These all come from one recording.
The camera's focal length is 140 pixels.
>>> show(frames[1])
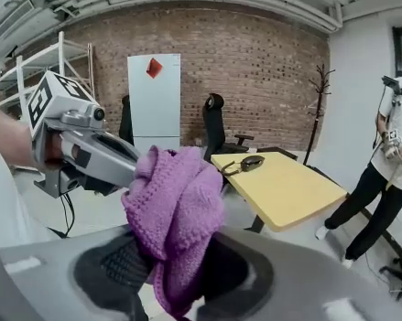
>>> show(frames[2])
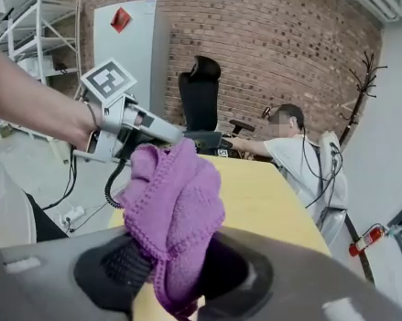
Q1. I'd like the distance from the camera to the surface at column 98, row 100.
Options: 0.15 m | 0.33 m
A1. 0.15 m

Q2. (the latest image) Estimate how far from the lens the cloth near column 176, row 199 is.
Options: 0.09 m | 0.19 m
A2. 0.09 m

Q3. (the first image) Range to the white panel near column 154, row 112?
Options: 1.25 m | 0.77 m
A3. 1.25 m

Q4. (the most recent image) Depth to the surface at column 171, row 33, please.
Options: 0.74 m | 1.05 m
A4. 1.05 m

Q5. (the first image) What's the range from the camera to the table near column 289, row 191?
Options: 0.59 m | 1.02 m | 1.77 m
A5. 0.59 m

